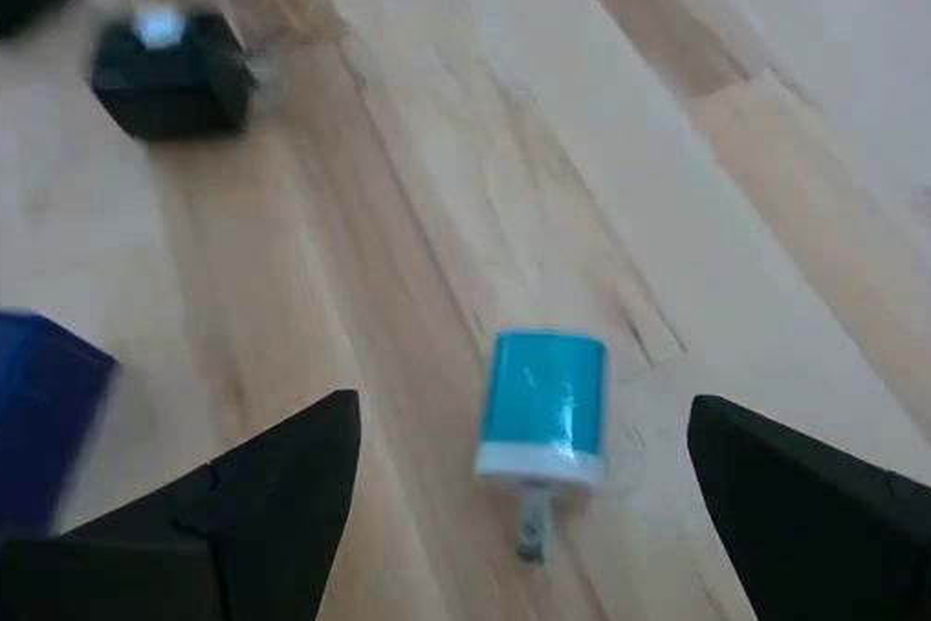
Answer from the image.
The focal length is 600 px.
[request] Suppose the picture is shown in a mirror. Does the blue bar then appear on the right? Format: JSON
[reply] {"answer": "yes"}
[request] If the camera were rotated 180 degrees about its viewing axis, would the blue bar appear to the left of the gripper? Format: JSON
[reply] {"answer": "no"}
